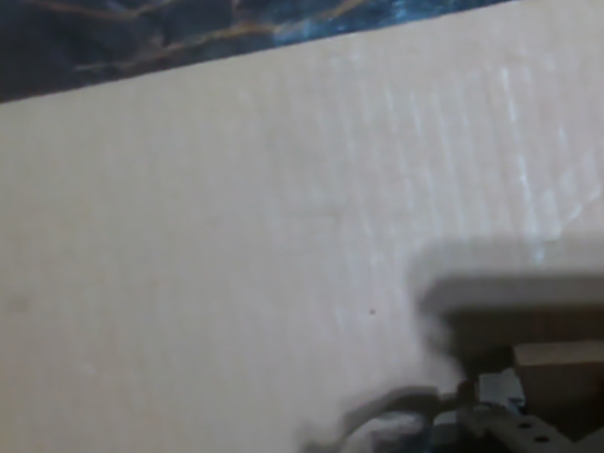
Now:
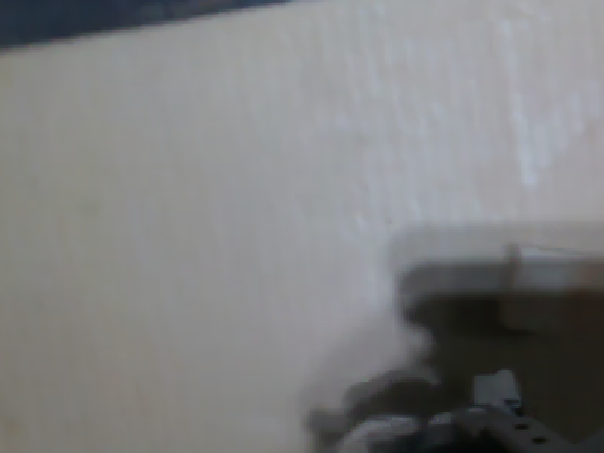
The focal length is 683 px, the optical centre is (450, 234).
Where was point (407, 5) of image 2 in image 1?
[388, 52]
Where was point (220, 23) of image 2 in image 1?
[171, 79]
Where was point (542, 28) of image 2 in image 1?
[547, 74]
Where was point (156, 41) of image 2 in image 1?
[98, 102]
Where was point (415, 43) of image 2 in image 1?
[398, 95]
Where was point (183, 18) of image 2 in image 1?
[129, 75]
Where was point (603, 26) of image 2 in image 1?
out of view
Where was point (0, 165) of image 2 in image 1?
out of view
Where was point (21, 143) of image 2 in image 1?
out of view
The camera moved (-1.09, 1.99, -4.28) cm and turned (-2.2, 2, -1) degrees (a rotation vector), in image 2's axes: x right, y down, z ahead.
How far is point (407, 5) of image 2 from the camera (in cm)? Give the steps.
In image 1: (388, 52)
Lens distortion: small
With the camera's turn undone = (388, 52) rotated by (2.2, -2, 1) degrees = (367, 22)
Parallax in x = 367 - 407 = -40 px
Pixels from centre = 367 - 450 = -83 px
Depth = (focal length × move right - pixels from centre × move ahead) / parallax = (683 × (-1.09) - (-83) × (-4.28)) / (-40) = (-744.47 - 355.24) / (-40) = -1099.71 / (-40) = 27.5 cm
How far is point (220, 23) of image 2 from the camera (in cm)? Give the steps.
In image 1: (171, 79)
Lens distortion: small
With the camera's turn undone = (171, 79) rotated by (2.2, -2, 1) degrees = (143, 43)
Parallax in x = 143 - 220 = -77 px
Pixels from centre = 143 - 450 = -307 px
Depth = (focal length × move right - pixels from centre × move ahead) / parallax = (683 × (-1.09) - (-307) × (-4.28)) / (-77) = (-744.47 - 1313.96) / (-77) = -2058.43 / (-77) = 26.7 cm
